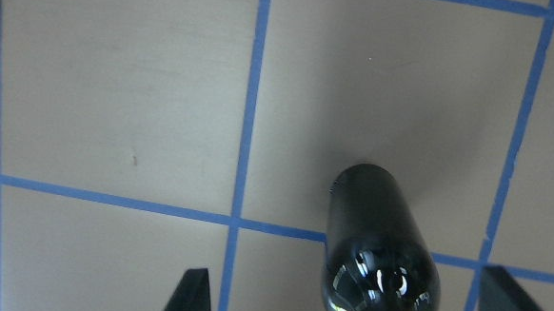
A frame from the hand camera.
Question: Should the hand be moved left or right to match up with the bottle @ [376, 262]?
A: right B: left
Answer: A

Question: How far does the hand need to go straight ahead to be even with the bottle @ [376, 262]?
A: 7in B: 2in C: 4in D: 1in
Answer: C

